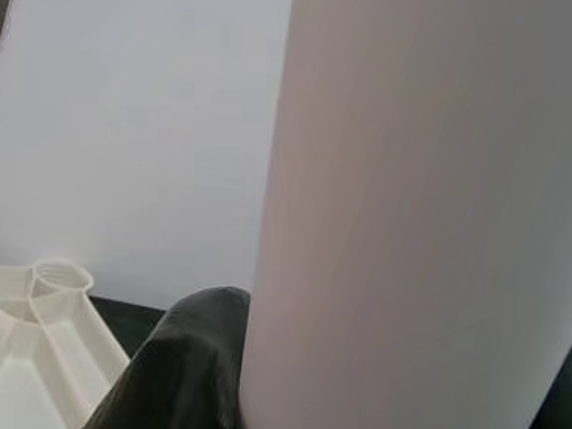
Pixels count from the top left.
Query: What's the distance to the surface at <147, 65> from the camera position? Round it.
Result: I'd say 51cm.
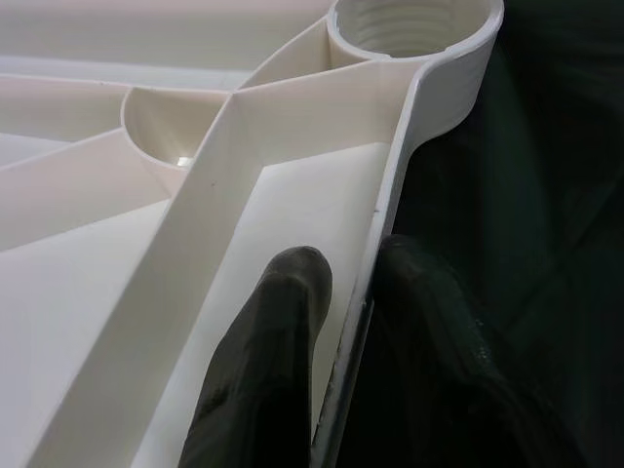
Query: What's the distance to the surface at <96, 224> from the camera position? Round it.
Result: I'd say 17cm.
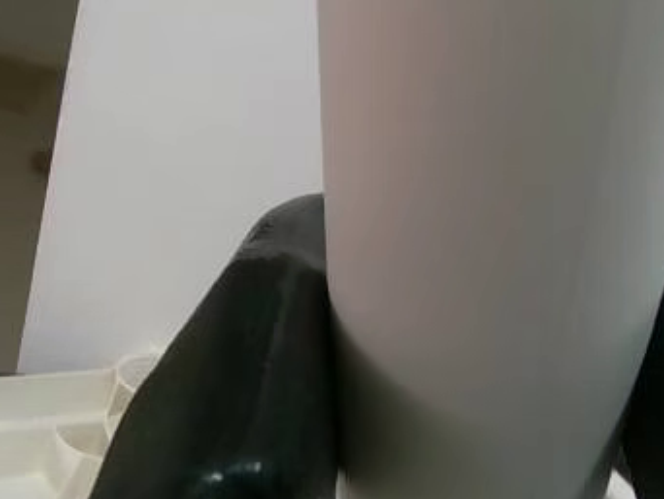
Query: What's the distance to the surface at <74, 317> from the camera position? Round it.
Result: I'd say 53cm.
